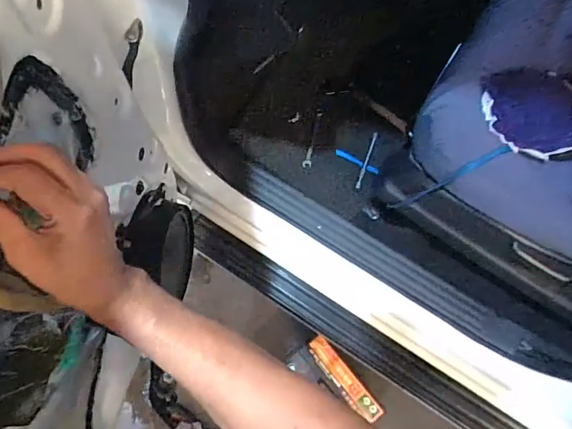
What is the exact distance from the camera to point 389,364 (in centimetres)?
97.8

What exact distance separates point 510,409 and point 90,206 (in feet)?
3.136

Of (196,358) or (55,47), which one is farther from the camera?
(55,47)

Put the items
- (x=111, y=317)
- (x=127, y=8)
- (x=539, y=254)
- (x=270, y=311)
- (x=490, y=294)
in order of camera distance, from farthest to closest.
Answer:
(x=270, y=311), (x=490, y=294), (x=539, y=254), (x=127, y=8), (x=111, y=317)

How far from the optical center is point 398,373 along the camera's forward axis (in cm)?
97.5

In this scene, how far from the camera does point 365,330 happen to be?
977 mm

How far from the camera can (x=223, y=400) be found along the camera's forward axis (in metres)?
0.321

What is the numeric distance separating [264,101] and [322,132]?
5.90 inches

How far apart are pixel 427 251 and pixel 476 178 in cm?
21.4

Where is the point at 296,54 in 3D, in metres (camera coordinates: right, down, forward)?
(0.024, -0.368, 0.956)

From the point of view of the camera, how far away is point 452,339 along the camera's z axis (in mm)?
888

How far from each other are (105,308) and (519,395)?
2.818 feet

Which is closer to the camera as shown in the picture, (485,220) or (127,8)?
(127,8)

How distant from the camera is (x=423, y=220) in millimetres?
829

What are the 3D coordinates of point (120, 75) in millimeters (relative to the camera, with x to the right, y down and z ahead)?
(-196, -164, 485)

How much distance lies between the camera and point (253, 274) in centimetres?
106.1

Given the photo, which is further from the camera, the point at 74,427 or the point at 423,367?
the point at 423,367

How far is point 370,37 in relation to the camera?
960 millimetres

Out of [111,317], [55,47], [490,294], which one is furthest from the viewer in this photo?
[490,294]

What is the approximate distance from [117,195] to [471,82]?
22.95 inches

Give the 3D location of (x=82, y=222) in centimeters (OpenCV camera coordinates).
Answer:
(-13.8, 0.5, 27.7)

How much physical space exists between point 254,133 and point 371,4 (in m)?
0.393

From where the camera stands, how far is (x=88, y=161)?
446 millimetres
